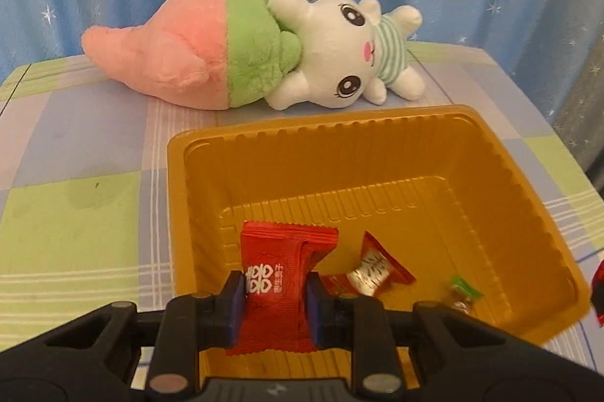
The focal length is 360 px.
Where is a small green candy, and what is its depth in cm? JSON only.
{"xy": [461, 292], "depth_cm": 24.2}
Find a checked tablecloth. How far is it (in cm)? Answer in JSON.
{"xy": [56, 224], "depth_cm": 28.3}
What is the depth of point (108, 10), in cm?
47.2
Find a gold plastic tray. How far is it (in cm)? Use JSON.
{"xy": [319, 127], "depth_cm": 27.6}
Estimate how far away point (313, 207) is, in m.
0.305
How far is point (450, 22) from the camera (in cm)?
53.9
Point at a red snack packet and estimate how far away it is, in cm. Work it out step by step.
Location: (281, 253)
Edge pixels: (278, 350), (290, 223)
Apparent size = sqrt((290 - 278)**2 + (350 - 223)**2) = 128 px
Real size ~ 5.4 cm
Distance = focal length * real size / apparent size = 360 * 5.4 / 128 = 15.2 cm
